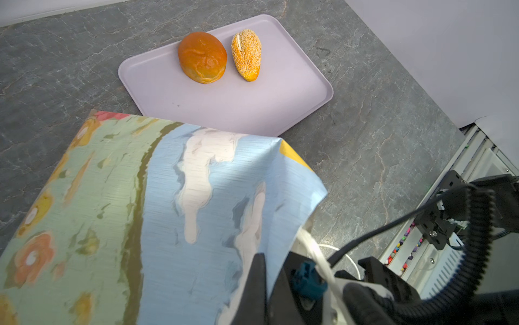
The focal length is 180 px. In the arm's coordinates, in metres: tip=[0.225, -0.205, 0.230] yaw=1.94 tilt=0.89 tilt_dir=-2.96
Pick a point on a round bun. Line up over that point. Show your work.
Round bun: pixel (202, 54)
Where the gripper would land: (230, 251)
Offset right in the image: about -0.073 m
Offset up in the image: about 0.310 m
Image right, in the arm's axes = (cos(yaw), sin(yaw)) = (cos(1.94), sin(1.94)) = (-0.361, 0.933)
Image up, in the arm's axes = (-sin(yaw), cos(yaw)) = (-0.933, -0.361)
Move = offset right * image right + offset up * image up = -0.073 * (-0.361, 0.933) + 0.310 * (-0.933, -0.361) = (-0.263, -0.180) m
New position = tip + move = (0.225, -0.205) + (-0.263, -0.180) = (-0.038, -0.385) m
Length of the move = sqrt((-0.263)^2 + (-0.180)^2) = 0.319 m
Lined up already (within 0.02 m)? 0.319 >= 0.02, so no
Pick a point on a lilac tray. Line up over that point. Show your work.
Lilac tray: pixel (260, 107)
Where the gripper would land: (230, 251)
Offset right in the image: about 0.047 m
Offset up in the image: about 0.254 m
Image right, in the arm's axes = (cos(yaw), sin(yaw)) = (cos(1.94), sin(1.94)) = (-0.361, 0.933)
Image up, in the arm's axes = (-sin(yaw), cos(yaw)) = (-0.933, -0.361)
Move = offset right * image right + offset up * image up = 0.047 * (-0.361, 0.933) + 0.254 * (-0.933, -0.361) = (-0.254, -0.048) m
New position = tip + move = (0.225, -0.205) + (-0.254, -0.048) = (-0.029, -0.253) m
Length of the move = sqrt((-0.254)^2 + (-0.048)^2) = 0.258 m
Lined up already (within 0.02 m)? 0.258 >= 0.02, so no
